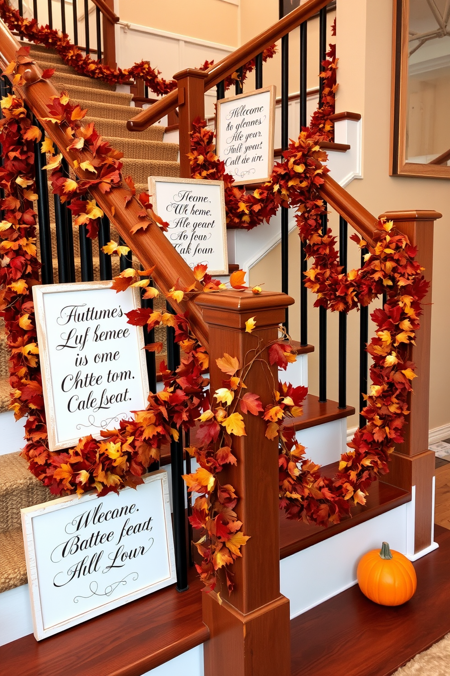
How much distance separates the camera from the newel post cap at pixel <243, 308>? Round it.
170 cm
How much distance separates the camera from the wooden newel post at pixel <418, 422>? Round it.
247 cm
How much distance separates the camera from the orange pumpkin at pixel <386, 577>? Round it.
218 cm
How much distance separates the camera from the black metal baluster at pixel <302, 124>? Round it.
299 cm
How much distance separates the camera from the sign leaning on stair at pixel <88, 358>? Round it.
192 cm
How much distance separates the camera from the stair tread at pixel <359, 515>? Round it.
231 cm
